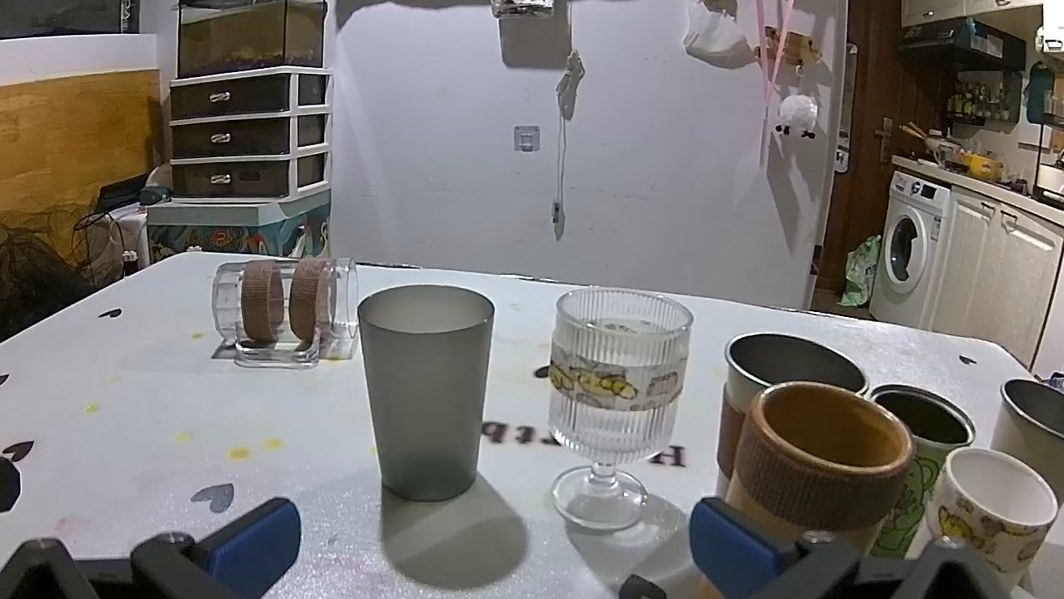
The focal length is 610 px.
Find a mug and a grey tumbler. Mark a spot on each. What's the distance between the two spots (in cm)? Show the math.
Mug: at (939, 425), depth: about 29.6 cm
Grey tumbler: at (426, 337), depth: about 29.0 cm
Difference across the image: about 30.7 cm
Depth difference = 29.6 - 29.0 = 0.6 cm
Straight-line distance = sqrt(difference across the image^2 + depth difference^2) = sqrt(30.7^2 + 0.6^2) = 30.7 cm
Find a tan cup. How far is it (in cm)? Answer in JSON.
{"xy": [809, 458], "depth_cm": 18.5}
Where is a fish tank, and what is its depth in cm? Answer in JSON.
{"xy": [273, 23], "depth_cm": 103.5}
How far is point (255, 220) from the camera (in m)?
1.09
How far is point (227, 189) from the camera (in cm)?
115.6
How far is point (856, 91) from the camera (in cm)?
258.4
